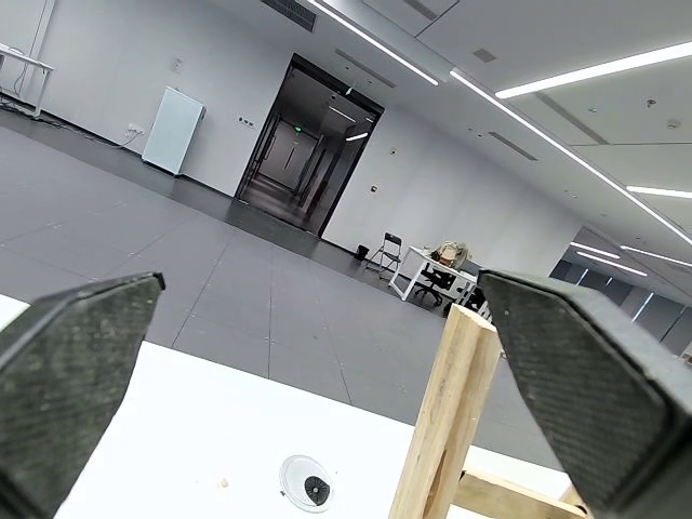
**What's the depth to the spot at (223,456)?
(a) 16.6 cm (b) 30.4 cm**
b

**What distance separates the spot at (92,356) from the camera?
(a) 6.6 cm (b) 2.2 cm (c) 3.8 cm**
a

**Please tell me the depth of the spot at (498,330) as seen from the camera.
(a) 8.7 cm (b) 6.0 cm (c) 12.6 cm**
a

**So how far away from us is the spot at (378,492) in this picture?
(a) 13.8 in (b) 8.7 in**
a

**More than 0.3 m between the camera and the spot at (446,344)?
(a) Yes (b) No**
b

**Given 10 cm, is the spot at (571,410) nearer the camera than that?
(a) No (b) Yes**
b

